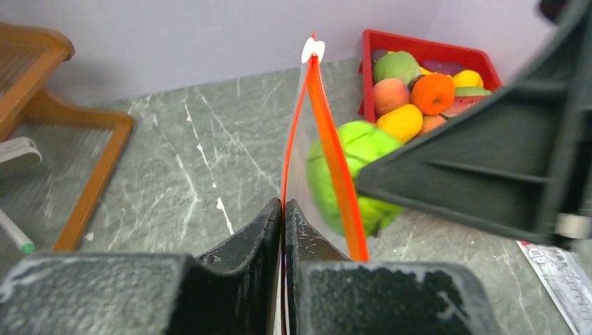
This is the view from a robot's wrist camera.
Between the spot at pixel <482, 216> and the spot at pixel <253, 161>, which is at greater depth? spot at pixel <253, 161>
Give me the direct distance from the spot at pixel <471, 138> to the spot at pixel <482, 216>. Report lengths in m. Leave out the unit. 0.04
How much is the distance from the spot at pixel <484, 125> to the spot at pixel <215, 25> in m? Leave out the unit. 0.52
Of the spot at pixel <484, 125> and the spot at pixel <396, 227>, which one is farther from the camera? spot at pixel <396, 227>
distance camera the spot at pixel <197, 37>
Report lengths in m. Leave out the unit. 0.54
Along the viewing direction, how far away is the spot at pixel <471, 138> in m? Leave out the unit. 0.14
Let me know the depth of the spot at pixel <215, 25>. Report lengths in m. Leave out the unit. 0.54
